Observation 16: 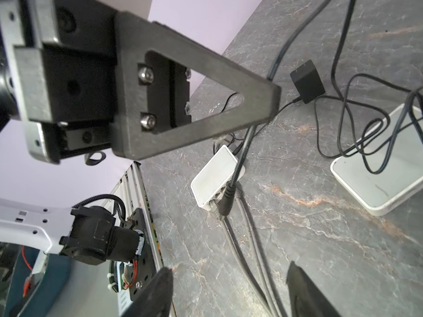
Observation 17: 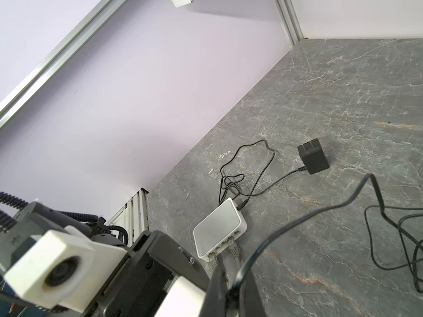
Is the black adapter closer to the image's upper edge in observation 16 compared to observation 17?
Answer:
Yes
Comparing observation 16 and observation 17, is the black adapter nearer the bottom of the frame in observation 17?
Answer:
Yes
